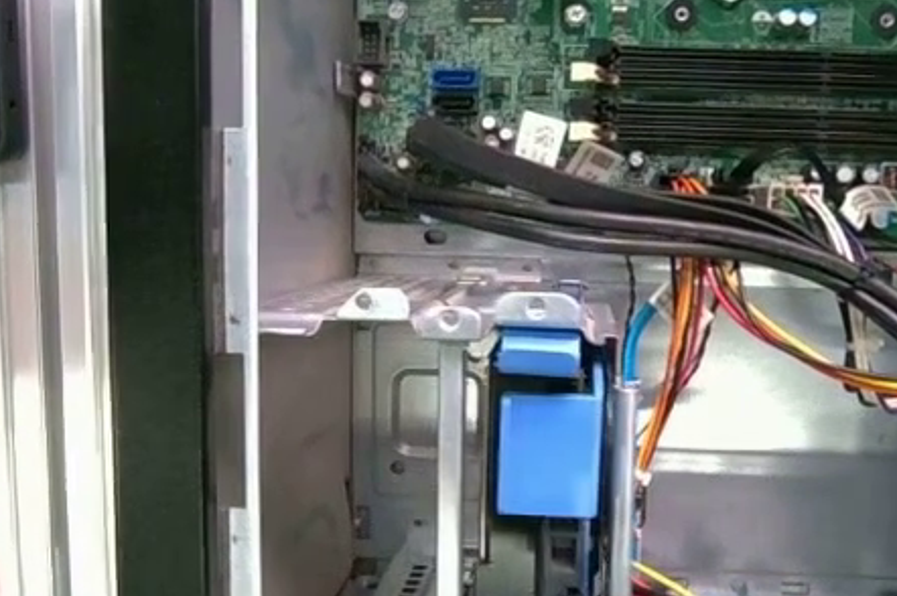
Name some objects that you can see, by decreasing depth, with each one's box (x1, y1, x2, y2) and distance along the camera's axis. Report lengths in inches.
blue plastic latch: [497, 363, 605, 519]; 6.7 in
blue plastic latch: [495, 328, 582, 379]; 6.4 in

